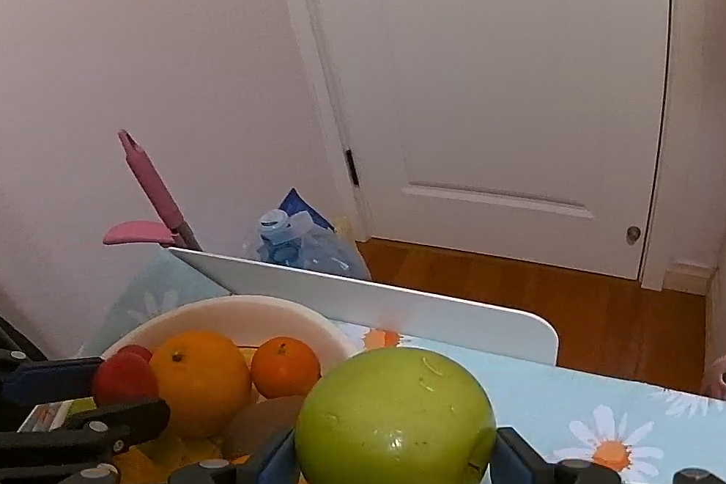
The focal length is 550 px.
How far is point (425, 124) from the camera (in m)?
1.250
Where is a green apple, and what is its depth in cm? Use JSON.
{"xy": [393, 439], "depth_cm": 11.3}
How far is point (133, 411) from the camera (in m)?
0.189
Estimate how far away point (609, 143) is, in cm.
108.7
